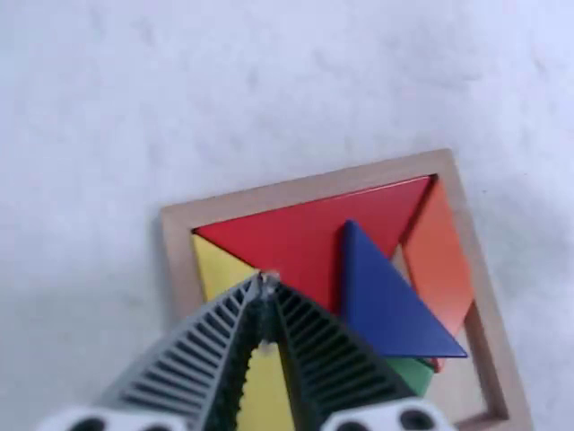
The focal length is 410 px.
Q1. distance camera the large red triangle at column 296, row 237
Answer in centimeters. Leave out the unit.
A1. 14.0

Q2. distance camera the blue triangle at column 381, row 301
Answer in centimeters. Leave out the unit.
A2. 13.8

Q3. distance camera pixel column 43, row 172
Answer in centimeters. Leave out the unit.
A3. 13.4

Q4. distance camera pixel column 182, row 296
Answer in centimeters. Leave out the unit.
A4. 13.0

Q5. distance camera pixel column 360, row 101
Answer in centimeters. Leave out the unit.
A5. 16.2

Q6. distance camera pixel column 352, row 192
Answer in centimeters. Leave out the unit.
A6. 14.9

Q7. What's the additional depth of pixel column 176, row 111 compared with pixel column 234, row 375? Answer in centimeters. Leave out the unit.
A7. 5.1

